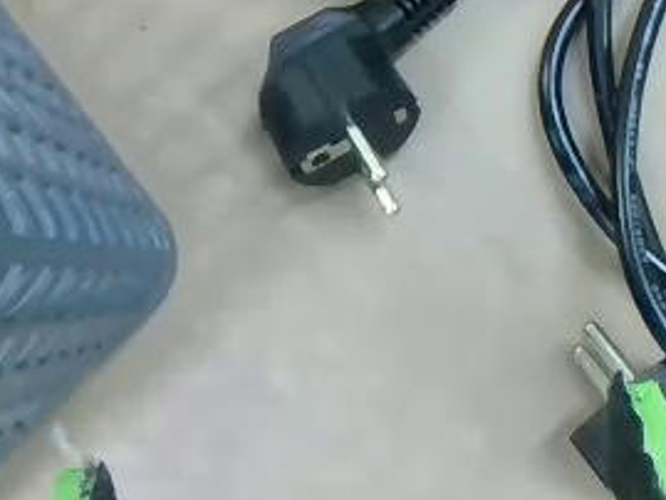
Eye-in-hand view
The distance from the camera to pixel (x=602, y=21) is 224 mm.
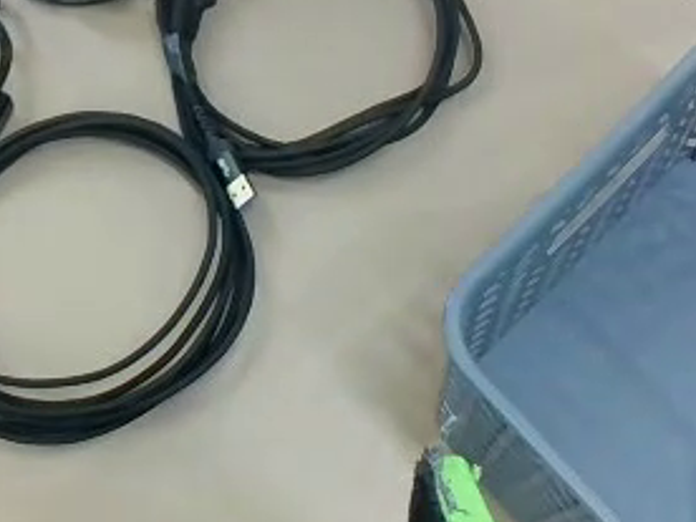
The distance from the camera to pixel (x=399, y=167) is 448 mm.
